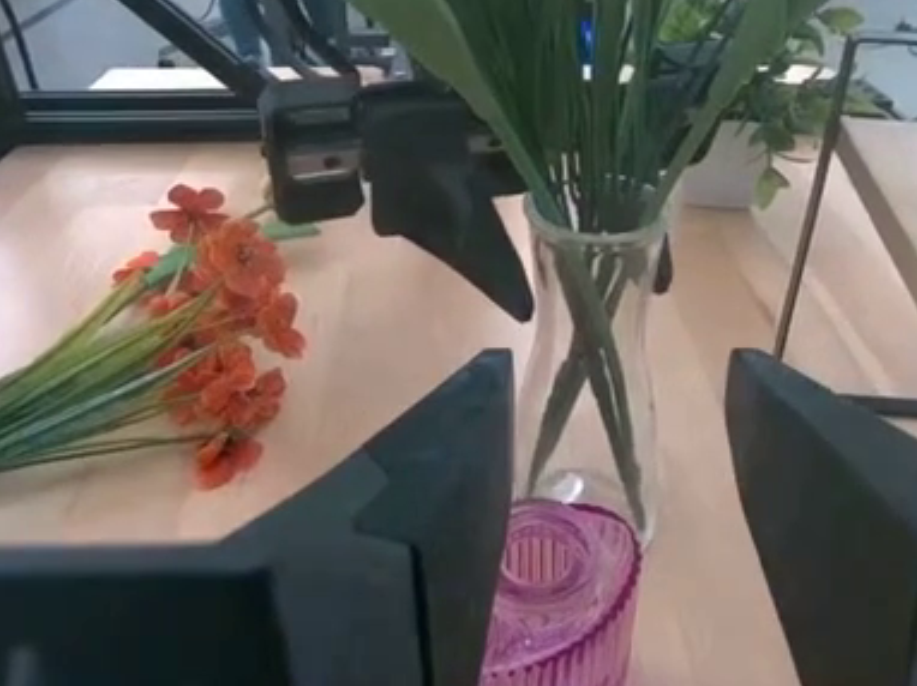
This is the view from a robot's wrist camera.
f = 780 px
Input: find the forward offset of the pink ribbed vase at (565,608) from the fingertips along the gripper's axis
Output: 2.5 inches from the fingertips.
